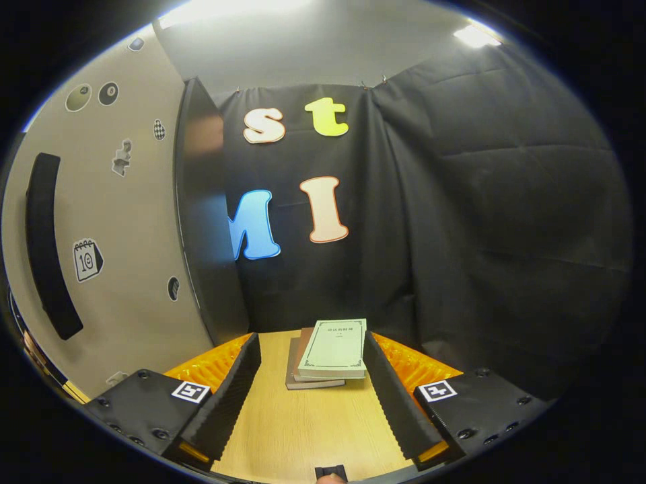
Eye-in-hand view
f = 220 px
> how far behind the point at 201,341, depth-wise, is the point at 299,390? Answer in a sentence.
Behind the point at 201,341, at a greater camera distance, sits the point at 299,390, by 12.6 cm.
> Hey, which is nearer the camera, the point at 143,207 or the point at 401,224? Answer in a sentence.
Of the point at 143,207 and the point at 401,224, the shallower in depth is the point at 143,207.
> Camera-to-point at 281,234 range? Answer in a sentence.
The camera's distance to the point at 281,234 comes out to 78.7 cm.
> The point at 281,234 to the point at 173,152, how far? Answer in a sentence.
The straight-line distance between the point at 281,234 and the point at 173,152 is 54.2 cm.
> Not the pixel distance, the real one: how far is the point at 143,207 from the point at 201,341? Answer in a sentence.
The distance from the point at 143,207 to the point at 201,341 is 27.1 cm.
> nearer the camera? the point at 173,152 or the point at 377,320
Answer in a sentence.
Out of the point at 173,152 and the point at 377,320, closest to the camera is the point at 173,152.
